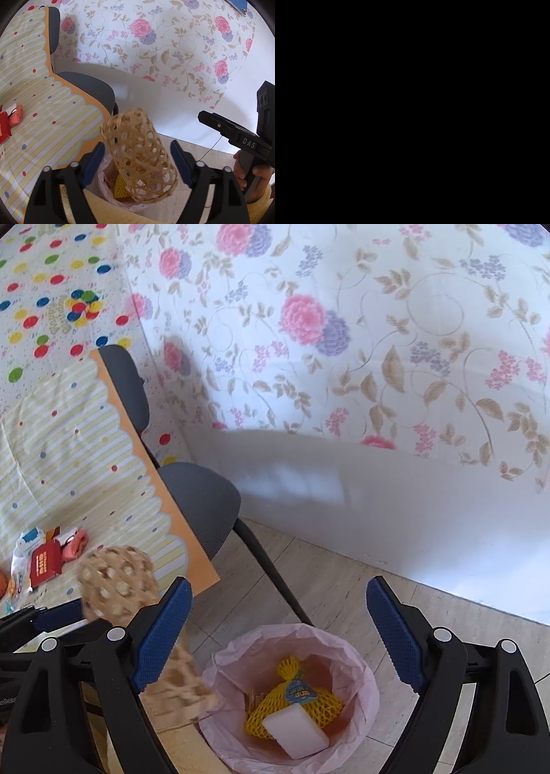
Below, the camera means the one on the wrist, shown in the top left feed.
the woven basket at <139, 155> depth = 10.8 centimetres.
the woven basket at <139, 155> → the surface at <86, 92> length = 25.4 centimetres.
the surface at <109, 161> range from camera = 36.4 centimetres.
the surface at <198, 113> depth estimate = 66.4 centimetres.
real distance the surface at <202, 98> to the surface at <109, 161> = 63.9 centimetres.
the surface at <59, 89> observed depth = 26.6 centimetres.
the surface at <86, 92> vs the surface at <141, 106> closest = The surface at <86, 92>.
the surface at <202, 98> distance to camera = 58.4 centimetres.
